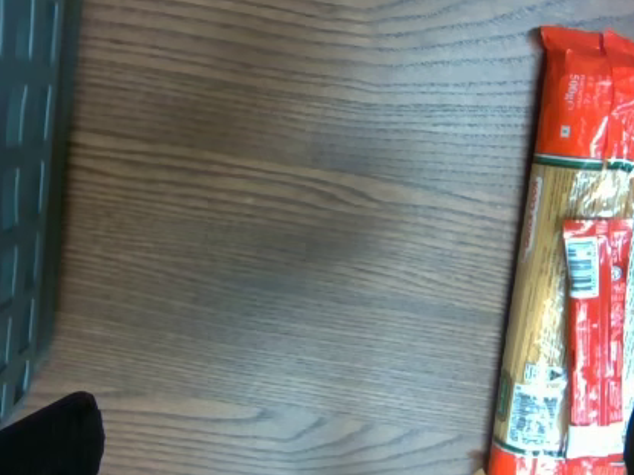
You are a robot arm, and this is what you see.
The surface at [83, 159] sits 30 cm from the camera.
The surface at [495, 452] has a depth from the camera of 31 cm.
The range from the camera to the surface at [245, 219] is 30 cm.
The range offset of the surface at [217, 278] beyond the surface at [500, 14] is 5 cm.
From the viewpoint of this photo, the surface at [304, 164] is 29 cm away.
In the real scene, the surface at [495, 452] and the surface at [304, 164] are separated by 22 cm, point to point.
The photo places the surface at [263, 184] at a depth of 29 cm.
